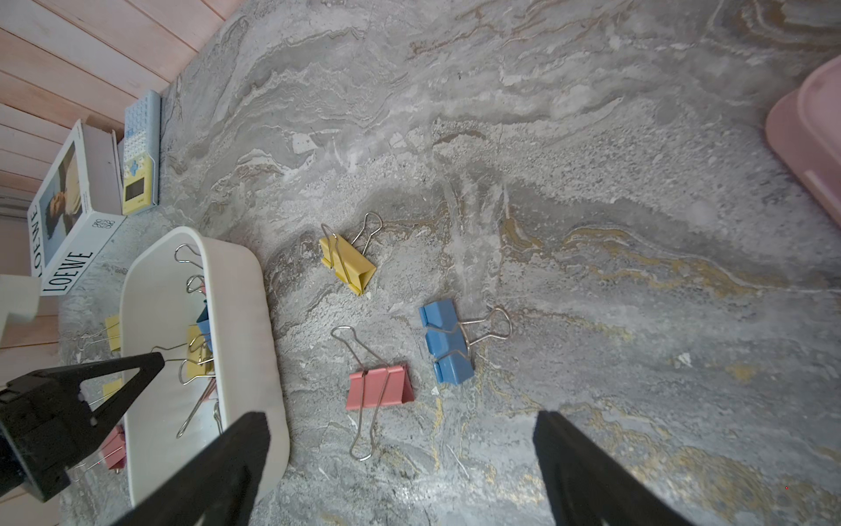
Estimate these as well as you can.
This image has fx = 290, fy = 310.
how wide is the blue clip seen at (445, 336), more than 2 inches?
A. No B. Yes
A. No
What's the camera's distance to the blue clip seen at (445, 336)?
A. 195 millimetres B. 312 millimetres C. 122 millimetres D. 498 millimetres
A. 195 millimetres
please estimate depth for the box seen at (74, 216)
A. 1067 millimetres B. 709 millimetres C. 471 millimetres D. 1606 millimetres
C. 471 millimetres
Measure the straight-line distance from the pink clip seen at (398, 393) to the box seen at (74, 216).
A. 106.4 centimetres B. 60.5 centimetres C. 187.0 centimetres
B. 60.5 centimetres
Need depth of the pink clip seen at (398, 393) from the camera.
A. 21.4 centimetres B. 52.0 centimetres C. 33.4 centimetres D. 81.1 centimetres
A. 21.4 centimetres
